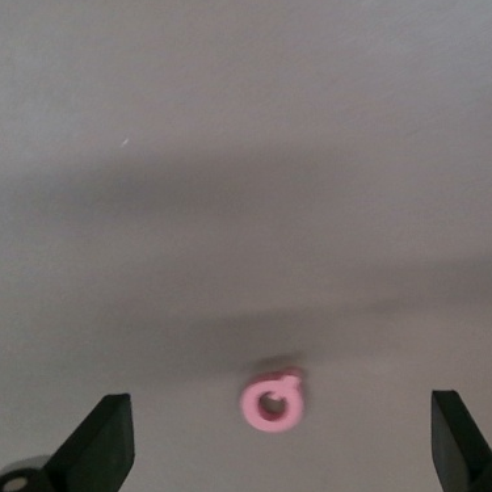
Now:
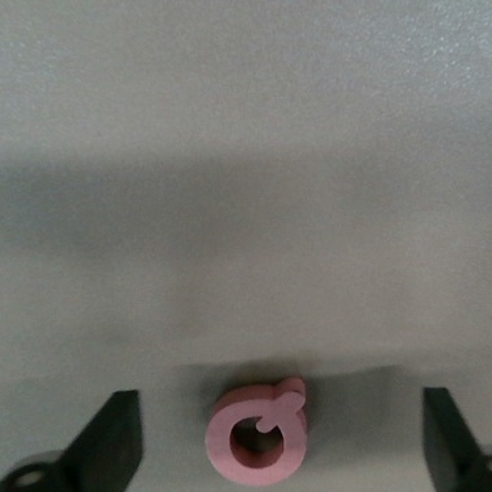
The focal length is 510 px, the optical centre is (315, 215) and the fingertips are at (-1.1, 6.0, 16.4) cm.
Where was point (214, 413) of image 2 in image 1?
[243, 388]
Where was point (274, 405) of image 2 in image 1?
[282, 384]
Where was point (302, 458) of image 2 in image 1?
[304, 415]
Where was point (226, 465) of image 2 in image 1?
[253, 419]
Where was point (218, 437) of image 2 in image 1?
[247, 403]
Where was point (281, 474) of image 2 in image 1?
[290, 424]
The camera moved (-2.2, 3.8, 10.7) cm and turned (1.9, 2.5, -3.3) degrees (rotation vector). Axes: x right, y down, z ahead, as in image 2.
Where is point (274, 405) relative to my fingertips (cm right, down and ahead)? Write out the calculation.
Match in image 1: (282, 384)
Lens distortion: small, but there's too little parallax to triangulate reliably
Estimated depth ≈ 15.8 cm
Right of the camera = (x − centre x) × depth ÷ focal length = (274 − 315) × 15.8 ÷ 510 = -1.3 cm
Down from the camera = (y − centre y) × depth ÷ focal length = (405 − 215) × 15.8 ÷ 510 = 5.9 cm
Offset = (right, down, depth) − fingertips = (-1.3, 5.9, 15.8) − (-1.1, 6.0, 16.4) = (-0.2, -0.1, -0.6) cm
Between the fingers? yes
